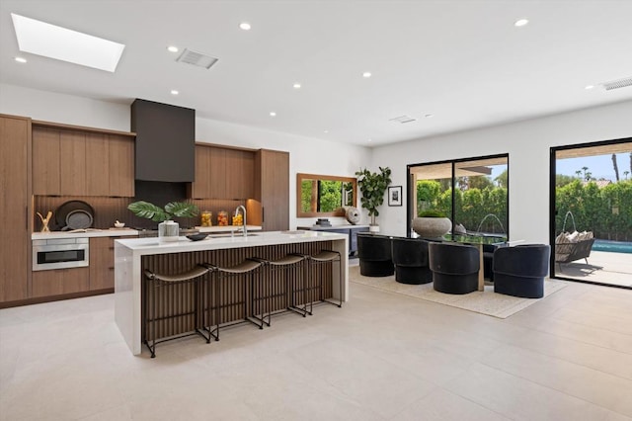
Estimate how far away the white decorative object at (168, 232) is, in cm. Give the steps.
Endpoints: (168, 220), (168, 241)
True size ≈ 22.6 cm
Apparent size = 241 - 220 = 21 px
Focal length ≈ 340 px
Distance = focal length × true size / apparent size = 340 × 22.6 / 21 = 365.9 cm
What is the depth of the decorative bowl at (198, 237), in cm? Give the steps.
Endpoints: (186, 237), (208, 234)
True size ≈ 24.2 cm
Apparent size = √((208 - 186)² + (237 - 234)²) = 22 px
Distance = focal length × true size / apparent size = 340 × 24.2 / 22 = 374.0 cm
